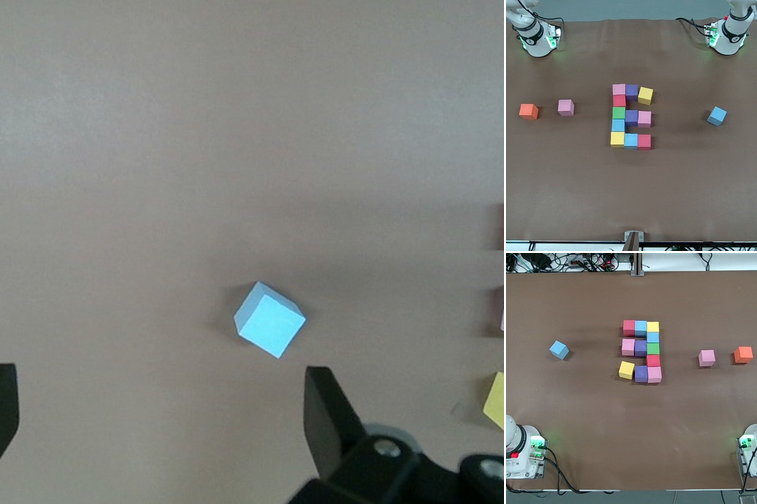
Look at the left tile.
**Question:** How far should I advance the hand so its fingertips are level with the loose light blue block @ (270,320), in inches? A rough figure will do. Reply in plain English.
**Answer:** Ignoring sideways offset, the loose light blue block @ (270,320) is ahead of the fingertips along the gripper's axis by 16 inches.

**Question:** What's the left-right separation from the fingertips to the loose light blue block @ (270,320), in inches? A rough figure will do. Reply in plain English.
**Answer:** In the left-right direction, the loose light blue block @ (270,320) is displaced from the claw by 4 inches right.

